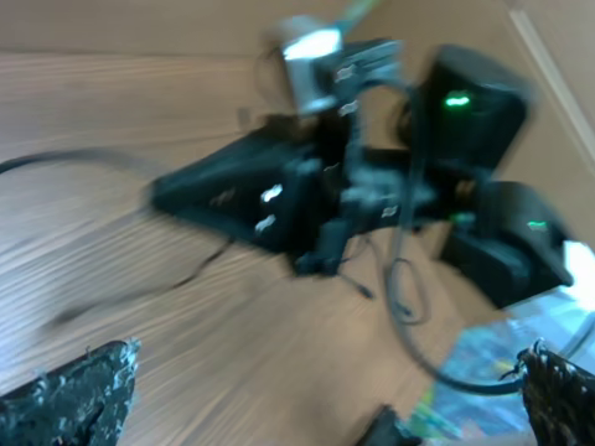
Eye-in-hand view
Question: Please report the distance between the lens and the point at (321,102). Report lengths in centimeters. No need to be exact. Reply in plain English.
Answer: The point at (321,102) is at a depth of 21 cm.

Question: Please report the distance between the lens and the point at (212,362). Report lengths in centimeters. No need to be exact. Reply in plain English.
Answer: The point at (212,362) is at a depth of 57 cm.

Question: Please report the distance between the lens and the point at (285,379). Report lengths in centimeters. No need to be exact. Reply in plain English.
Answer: The point at (285,379) is at a depth of 62 cm.

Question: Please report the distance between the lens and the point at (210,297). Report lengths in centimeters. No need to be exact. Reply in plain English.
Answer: The point at (210,297) is at a depth of 60 cm.

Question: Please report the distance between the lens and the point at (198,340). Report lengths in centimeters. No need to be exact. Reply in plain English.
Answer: The point at (198,340) is at a depth of 57 cm.

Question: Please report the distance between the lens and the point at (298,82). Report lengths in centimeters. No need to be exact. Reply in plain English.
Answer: The point at (298,82) is at a depth of 21 cm.

